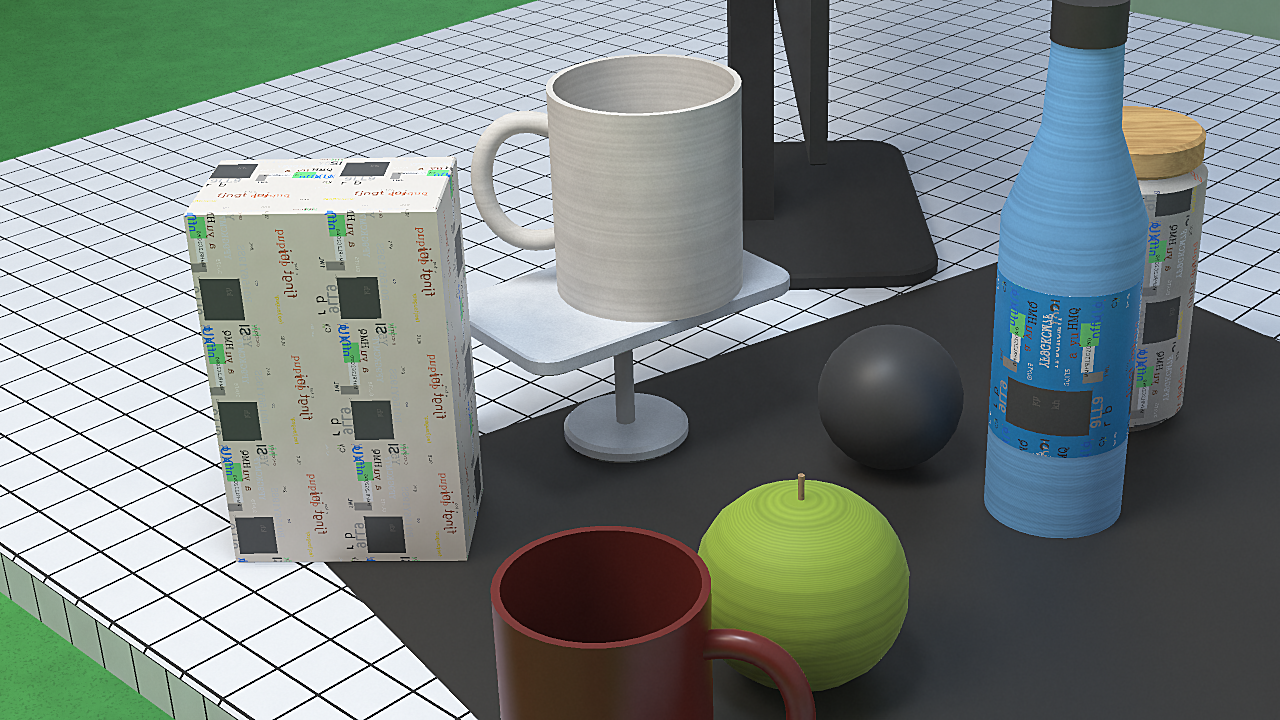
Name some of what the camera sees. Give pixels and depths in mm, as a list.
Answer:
- box (339, 357): 760 mm
- bottle (1068, 293): 752 mm

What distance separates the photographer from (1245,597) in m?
0.759

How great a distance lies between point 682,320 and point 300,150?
0.525 metres

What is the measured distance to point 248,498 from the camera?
0.792 metres

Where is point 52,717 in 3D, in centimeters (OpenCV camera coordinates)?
(-63.8, 38.8, 201.5)

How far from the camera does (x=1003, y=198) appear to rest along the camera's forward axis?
1.158 meters

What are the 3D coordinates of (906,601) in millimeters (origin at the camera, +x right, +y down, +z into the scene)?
(100, 91, 697)

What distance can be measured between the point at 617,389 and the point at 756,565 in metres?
0.225

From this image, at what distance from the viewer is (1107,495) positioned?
801 millimetres

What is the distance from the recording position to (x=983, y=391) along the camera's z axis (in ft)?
3.043

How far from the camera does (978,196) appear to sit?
3.815 ft

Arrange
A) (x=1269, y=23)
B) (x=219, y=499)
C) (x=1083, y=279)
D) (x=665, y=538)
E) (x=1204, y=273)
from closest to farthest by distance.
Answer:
1. (x=665, y=538)
2. (x=1083, y=279)
3. (x=219, y=499)
4. (x=1204, y=273)
5. (x=1269, y=23)

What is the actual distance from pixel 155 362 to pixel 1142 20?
0.874 meters

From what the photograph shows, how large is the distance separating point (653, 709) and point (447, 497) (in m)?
0.214

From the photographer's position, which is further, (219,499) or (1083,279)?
(219,499)

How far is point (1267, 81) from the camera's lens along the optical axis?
1344mm

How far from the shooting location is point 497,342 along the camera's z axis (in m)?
0.822

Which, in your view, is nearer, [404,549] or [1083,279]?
[1083,279]
